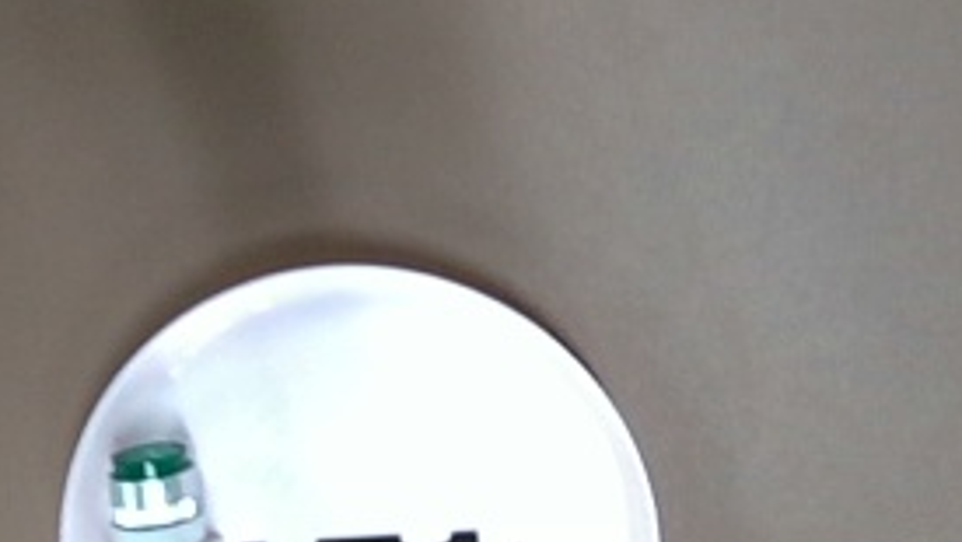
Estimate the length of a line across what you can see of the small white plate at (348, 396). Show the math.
Real size ≈ 18.0 cm
Edge pixels: (66, 482), (657, 514)
Size in pixels = √((657 − 66)² + (514 − 482)²) = 592 px
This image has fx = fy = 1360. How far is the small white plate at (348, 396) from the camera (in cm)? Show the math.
Depth = focal length × real size / size in pixels = 1360 × 18.0 / 592 = 41.4 cm
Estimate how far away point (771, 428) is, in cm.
42.0
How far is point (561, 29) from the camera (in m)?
0.409
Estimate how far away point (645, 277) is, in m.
0.417
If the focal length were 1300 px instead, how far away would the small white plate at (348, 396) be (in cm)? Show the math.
Depth = focal length × real size / size in pixels = 1300 × 18.0 / 592 = 39.5 cm
